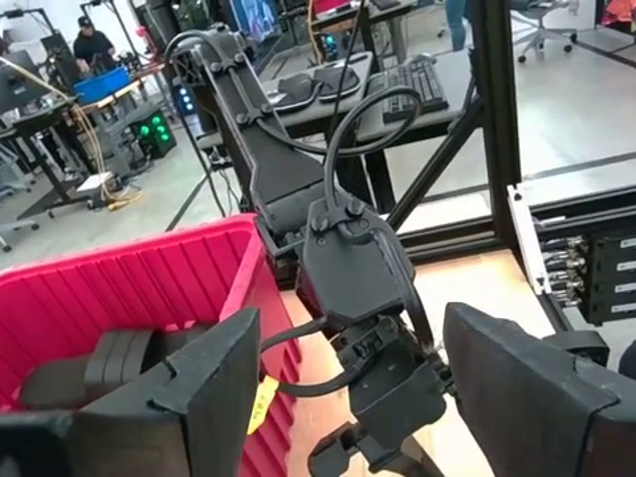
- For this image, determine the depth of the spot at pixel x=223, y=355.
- 75 mm
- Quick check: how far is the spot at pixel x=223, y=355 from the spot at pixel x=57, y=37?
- 5900 mm
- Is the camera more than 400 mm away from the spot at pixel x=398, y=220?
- yep
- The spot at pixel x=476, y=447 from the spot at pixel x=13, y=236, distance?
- 4775 mm
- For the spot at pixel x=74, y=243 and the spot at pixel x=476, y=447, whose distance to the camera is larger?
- the spot at pixel x=74, y=243
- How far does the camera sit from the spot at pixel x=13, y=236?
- 4052 mm
